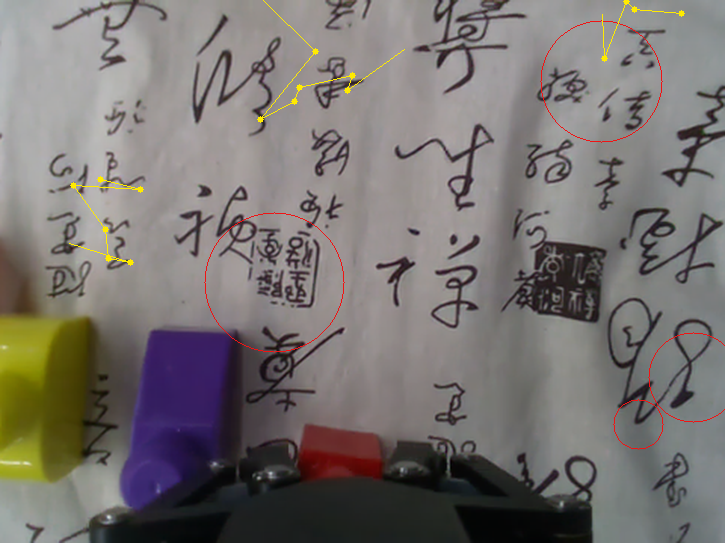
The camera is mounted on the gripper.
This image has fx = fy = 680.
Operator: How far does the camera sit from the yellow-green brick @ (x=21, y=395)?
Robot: about 23.3 cm
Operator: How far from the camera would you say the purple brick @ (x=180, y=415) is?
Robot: about 24.6 cm
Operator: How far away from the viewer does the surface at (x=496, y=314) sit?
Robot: about 28.1 cm
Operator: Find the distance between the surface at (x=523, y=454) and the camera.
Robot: about 28.3 cm
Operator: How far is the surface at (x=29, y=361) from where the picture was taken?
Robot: about 24.2 cm
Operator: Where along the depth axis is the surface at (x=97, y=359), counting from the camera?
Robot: about 27.7 cm
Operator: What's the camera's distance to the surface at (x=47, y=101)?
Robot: about 27.6 cm
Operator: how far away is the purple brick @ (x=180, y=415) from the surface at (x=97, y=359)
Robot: about 5.5 cm
